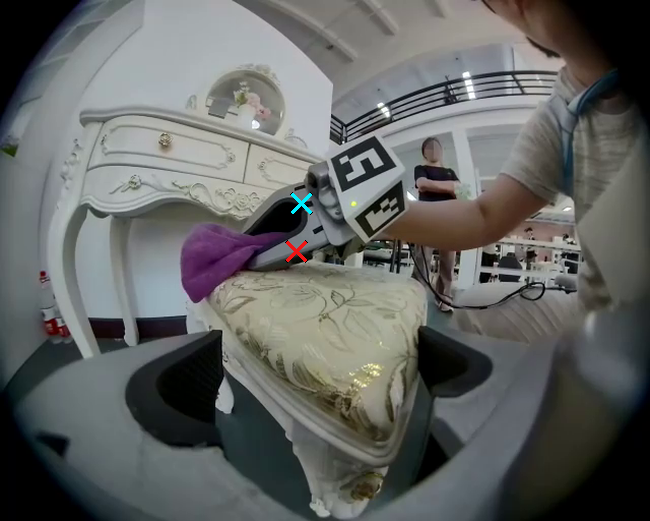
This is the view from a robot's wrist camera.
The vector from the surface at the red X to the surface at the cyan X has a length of 60 mm.
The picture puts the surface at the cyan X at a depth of 175 mm.
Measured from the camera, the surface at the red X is 159 mm away.
